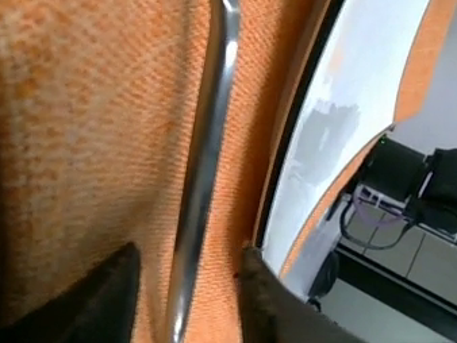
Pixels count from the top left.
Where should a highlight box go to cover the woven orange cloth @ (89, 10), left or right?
left
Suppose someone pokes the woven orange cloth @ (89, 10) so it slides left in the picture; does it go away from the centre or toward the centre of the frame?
away from the centre
